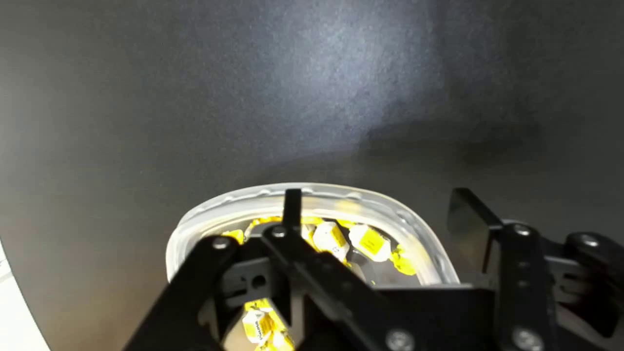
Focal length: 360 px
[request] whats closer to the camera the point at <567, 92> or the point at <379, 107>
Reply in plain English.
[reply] The point at <567, 92>.
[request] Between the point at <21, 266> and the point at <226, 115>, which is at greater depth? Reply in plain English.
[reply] Farther: the point at <21, 266>
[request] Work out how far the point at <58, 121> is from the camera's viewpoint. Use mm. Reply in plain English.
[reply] Roughly 302 mm from the viewpoint.
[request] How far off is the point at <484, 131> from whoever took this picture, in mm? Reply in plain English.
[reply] Approximately 178 mm.
